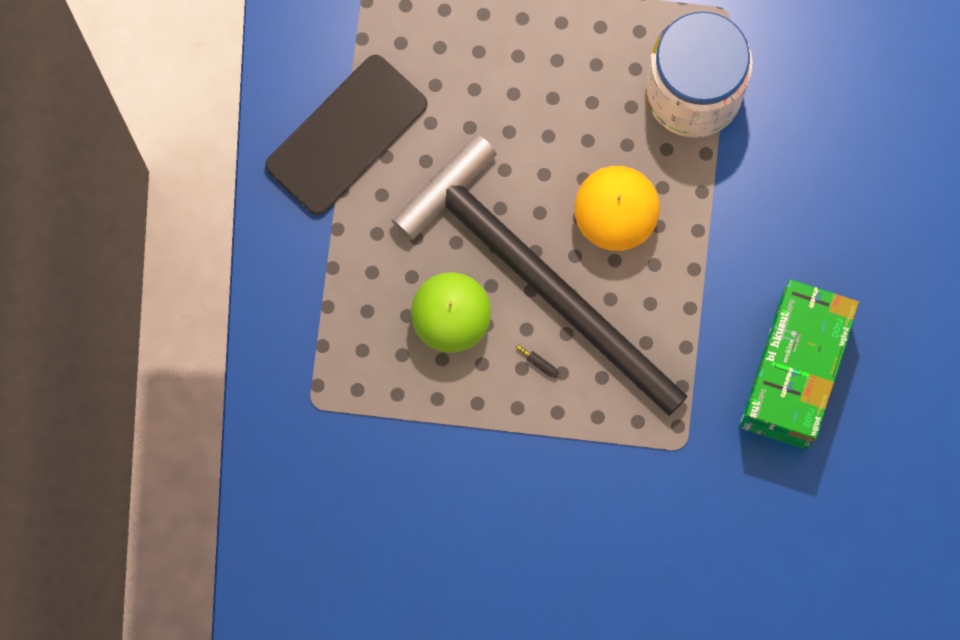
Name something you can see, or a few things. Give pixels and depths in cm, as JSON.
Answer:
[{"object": "box", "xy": [799, 364], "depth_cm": 243.0}, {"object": "jar", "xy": [698, 74], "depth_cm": 243.0}]

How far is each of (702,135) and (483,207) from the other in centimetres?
21.1

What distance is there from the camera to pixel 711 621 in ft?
8.066

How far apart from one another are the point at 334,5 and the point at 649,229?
365 mm

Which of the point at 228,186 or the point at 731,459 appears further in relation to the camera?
the point at 228,186

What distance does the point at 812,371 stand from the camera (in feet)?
7.967

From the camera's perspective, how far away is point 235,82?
3412 mm

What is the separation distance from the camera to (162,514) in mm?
3311

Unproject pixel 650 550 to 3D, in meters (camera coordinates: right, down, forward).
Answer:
(0.151, 0.204, 2.470)

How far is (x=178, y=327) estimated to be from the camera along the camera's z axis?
3354mm

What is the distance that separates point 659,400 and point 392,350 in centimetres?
24.4

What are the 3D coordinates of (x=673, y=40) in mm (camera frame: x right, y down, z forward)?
(169, -244, 2436)

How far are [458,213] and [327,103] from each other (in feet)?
0.525

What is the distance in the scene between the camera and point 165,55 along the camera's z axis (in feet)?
11.217

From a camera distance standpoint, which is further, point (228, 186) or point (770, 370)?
point (228, 186)

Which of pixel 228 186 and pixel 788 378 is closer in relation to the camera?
pixel 788 378

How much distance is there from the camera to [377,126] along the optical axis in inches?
99.75

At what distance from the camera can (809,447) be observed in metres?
2.470
